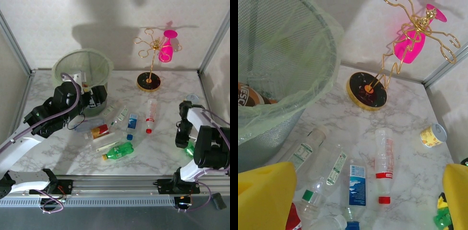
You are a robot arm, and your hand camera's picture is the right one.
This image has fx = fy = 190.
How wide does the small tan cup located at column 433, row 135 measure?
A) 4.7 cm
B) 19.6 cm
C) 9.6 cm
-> C
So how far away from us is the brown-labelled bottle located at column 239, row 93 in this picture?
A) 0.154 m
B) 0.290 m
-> B
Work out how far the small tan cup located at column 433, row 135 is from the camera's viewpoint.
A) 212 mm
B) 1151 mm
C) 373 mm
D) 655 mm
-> D
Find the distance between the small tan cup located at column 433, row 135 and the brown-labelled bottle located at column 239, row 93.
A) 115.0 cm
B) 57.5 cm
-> B
